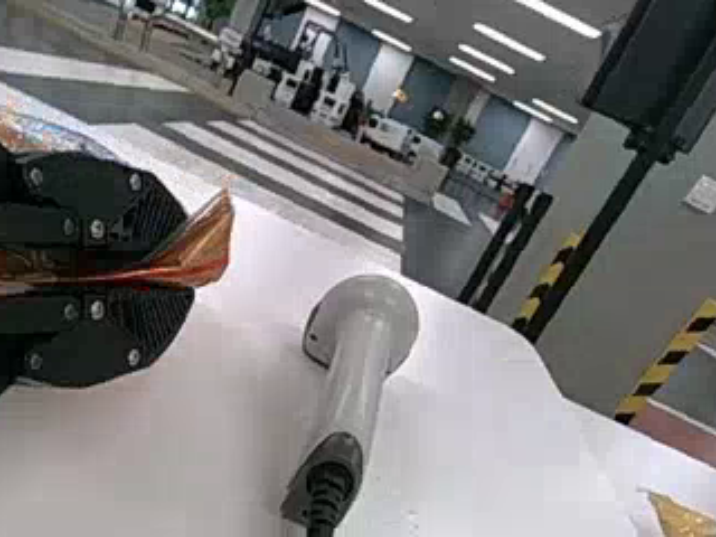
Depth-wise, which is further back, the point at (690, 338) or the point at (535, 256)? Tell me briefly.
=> The point at (535, 256) is more distant.
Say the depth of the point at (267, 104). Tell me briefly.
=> About 6.67 m.
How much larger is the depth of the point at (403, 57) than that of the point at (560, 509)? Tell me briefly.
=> My estimate is 8.83 m.
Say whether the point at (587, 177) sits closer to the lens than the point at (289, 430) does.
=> No.
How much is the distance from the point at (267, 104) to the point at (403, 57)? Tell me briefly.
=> My estimate is 3.70 m.
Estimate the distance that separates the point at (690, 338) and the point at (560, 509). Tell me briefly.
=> Estimated: 2.26 m.
